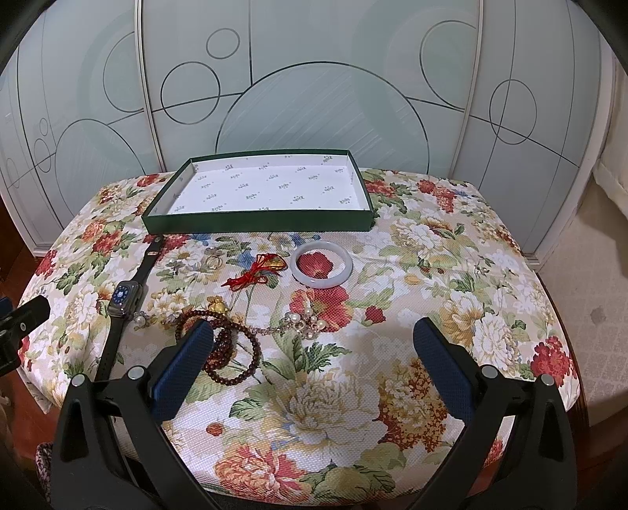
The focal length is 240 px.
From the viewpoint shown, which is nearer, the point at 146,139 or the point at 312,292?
the point at 312,292

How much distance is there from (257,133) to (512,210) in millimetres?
815

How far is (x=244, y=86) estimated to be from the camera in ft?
1.26

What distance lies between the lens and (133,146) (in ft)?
1.46

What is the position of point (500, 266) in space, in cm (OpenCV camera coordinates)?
(27.8, 2.0, 28.2)

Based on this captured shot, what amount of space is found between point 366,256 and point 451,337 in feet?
0.46

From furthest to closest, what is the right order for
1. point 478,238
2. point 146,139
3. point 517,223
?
point 517,223 → point 146,139 → point 478,238

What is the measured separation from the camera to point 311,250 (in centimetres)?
29.4

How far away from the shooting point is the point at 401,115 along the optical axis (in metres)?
0.42

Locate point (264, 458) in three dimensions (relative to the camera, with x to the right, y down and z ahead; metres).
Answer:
(-0.038, 0.157, 0.133)

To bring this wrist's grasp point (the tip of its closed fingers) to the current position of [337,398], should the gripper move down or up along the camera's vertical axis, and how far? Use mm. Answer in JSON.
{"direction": "down", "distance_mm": 83}

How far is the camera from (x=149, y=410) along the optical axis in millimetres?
47

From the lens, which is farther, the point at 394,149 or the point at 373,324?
the point at 394,149

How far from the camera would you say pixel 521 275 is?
0.881 feet

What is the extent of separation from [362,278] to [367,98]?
1.211 ft

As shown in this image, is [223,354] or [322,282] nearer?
[223,354]

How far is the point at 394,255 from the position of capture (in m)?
0.29

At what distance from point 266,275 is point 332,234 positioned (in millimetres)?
105

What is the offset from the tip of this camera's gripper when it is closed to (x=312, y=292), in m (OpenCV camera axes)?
(-0.002, 0.005, 0.121)

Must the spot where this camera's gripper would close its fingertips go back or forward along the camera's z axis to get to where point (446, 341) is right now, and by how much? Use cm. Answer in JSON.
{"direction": "back", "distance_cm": 4.5}

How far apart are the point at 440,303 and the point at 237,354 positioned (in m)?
0.22

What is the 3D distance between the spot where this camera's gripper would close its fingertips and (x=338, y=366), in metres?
0.09

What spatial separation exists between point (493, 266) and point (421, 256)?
0.12 m

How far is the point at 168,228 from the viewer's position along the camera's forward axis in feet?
0.99

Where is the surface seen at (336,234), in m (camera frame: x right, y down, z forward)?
(0.029, -0.025, 0.316)

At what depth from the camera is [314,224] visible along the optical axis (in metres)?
0.31

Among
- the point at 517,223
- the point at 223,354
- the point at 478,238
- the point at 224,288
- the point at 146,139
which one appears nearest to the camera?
the point at 223,354
